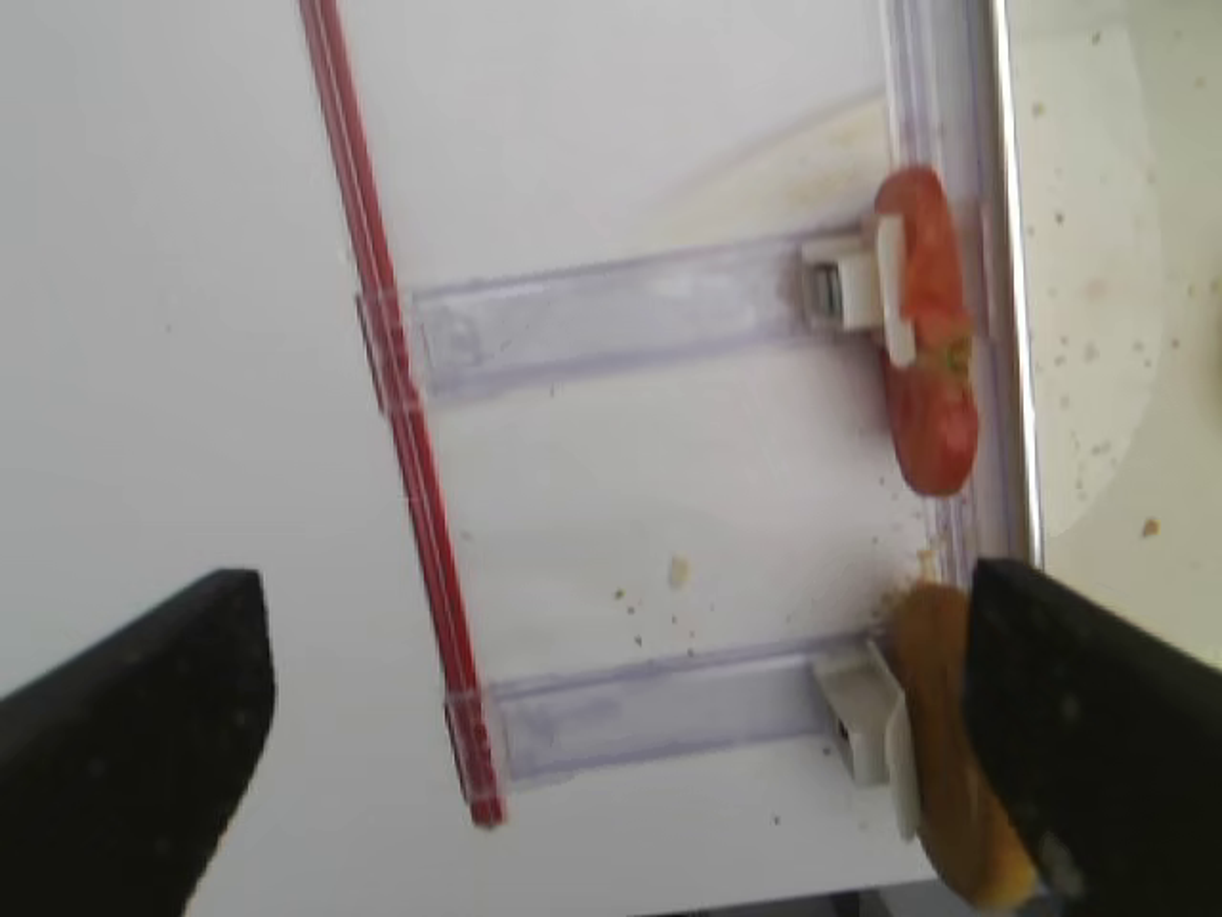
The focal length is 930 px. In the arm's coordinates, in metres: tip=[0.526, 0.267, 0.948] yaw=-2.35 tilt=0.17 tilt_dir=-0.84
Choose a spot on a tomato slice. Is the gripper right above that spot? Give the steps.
Tomato slice: pixel (930, 400)
Where the gripper would land: (605, 388)
Gap right in the image ≈ 0.086 m
Gap up in the image ≈ 0.004 m
Image right, in the arm's axes = (cos(yaw), sin(yaw)) = (cos(-2.35), sin(-2.35)) = (-0.703, -0.711)
Image up, in the arm's axes = (-sin(yaw), cos(yaw)) = (0.711, -0.703)
Move = gap right * image right + gap up * image up = 0.086 * (-0.703, -0.711) + 0.004 * (0.711, -0.703) = (-0.058, -0.064) m
New position = tip + move = (0.526, 0.267) + (-0.058, -0.064) = (0.468, 0.203) m
Distance to move = sqrt((-0.058)^2 + (-0.064)^2) = 0.086 m
Lined up (within 0.02 m)? 0.086 >= 0.02, so no
